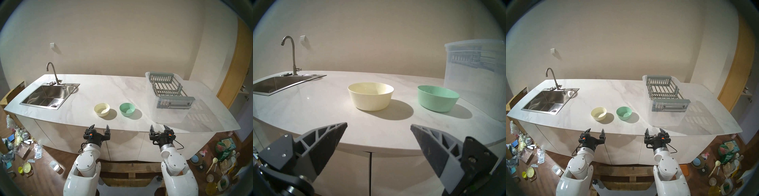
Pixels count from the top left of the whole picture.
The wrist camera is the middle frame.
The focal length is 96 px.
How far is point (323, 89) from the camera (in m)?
0.368
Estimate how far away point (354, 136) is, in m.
0.147
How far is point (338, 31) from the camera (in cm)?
101.1
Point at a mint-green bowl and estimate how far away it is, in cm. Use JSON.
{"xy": [437, 99], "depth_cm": 22.0}
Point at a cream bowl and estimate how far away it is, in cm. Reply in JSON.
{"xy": [370, 95], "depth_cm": 19.7}
